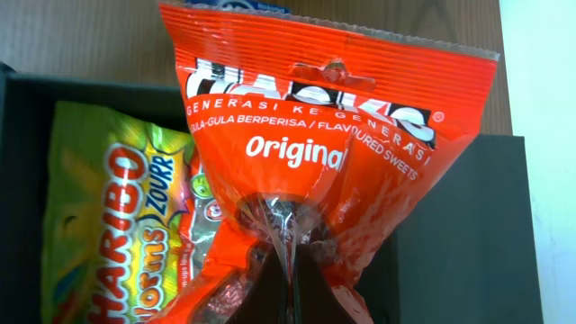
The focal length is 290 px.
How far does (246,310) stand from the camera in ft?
0.199

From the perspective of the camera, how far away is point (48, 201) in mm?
149

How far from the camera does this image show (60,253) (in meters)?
0.156

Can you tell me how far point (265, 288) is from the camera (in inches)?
2.64

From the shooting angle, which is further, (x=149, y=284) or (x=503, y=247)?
(x=503, y=247)

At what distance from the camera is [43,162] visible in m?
0.144

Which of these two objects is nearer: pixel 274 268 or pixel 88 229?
pixel 274 268

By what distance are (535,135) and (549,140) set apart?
0.53 inches

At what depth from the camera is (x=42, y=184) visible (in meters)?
0.144

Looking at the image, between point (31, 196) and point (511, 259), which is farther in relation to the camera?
point (511, 259)

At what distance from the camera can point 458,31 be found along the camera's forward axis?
1.019 ft

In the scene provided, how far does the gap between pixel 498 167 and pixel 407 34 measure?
0.556 ft

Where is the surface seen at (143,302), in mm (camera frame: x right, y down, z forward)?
(-84, 84, 171)

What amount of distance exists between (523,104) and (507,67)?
0.154 feet

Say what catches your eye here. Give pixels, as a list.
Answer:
- orange-red candy bag (333, 117)

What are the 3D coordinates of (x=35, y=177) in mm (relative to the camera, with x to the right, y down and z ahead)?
(-120, 8, 138)

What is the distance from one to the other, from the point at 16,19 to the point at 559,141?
462 millimetres

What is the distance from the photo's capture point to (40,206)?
0.144 metres
